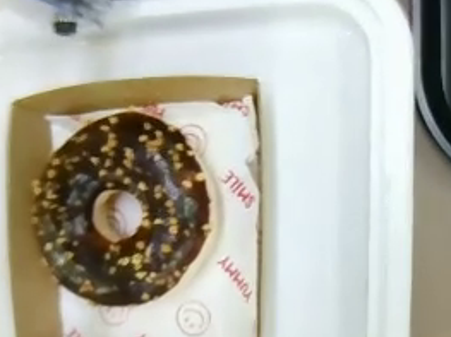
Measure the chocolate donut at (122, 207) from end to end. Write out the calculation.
Physical span: about 8.8 cm
Edges: (80, 128), (163, 293)
Span in the image = sqrt((163 - 80)^2 + (293 - 128)^2) = 185 px
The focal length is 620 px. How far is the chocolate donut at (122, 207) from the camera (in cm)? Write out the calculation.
Depth = focal length * physical span / span in the image = 620 * 8.8 / 185 = 29.5 cm
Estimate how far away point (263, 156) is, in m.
0.282
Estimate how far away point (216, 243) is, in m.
0.300
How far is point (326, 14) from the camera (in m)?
0.268
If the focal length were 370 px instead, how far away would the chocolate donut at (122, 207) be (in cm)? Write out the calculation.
Depth = focal length * physical span / span in the image = 370 * 8.8 / 185 = 17.6 cm
